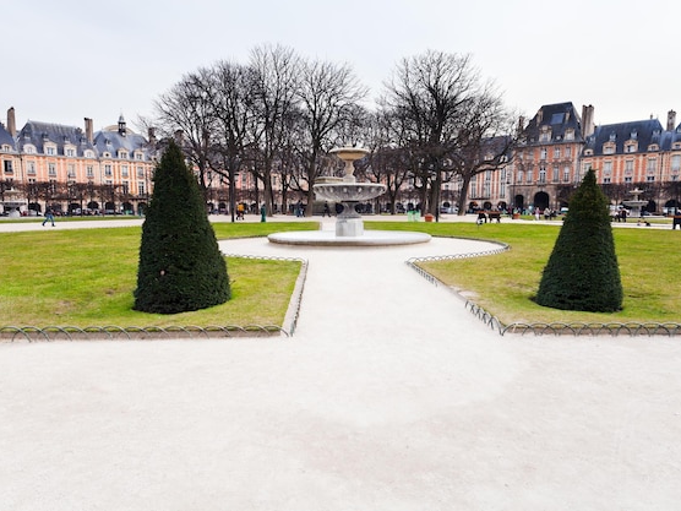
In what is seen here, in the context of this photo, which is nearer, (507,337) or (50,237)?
(507,337)

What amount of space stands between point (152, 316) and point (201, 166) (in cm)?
3598

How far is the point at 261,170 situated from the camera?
157 ft

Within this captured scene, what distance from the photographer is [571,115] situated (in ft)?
248

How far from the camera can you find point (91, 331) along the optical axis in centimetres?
589

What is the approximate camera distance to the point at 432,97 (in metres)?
41.1

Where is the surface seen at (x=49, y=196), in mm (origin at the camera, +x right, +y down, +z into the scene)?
(-36935, -7467, 58707)

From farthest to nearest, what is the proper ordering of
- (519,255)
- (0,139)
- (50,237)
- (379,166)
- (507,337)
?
1. (0,139)
2. (379,166)
3. (50,237)
4. (519,255)
5. (507,337)

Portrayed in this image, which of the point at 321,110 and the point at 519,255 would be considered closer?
the point at 519,255

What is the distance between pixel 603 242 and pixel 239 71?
37372mm

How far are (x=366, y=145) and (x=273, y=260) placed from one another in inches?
1600

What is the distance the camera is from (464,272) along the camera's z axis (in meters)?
10.8

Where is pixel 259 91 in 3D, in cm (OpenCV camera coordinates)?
(-682, -1374, 3881)

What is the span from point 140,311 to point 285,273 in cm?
384

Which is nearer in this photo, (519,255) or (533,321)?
(533,321)

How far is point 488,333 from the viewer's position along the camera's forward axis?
612cm

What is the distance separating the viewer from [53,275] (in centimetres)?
1050

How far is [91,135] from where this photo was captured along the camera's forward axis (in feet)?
250

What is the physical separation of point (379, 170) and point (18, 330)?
152 feet

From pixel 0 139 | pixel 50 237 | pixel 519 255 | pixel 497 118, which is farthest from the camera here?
pixel 0 139

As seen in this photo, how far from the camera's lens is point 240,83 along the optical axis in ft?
127

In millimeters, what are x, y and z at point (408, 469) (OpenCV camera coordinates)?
(439, 1386, 3003)

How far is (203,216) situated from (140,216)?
46.9 metres
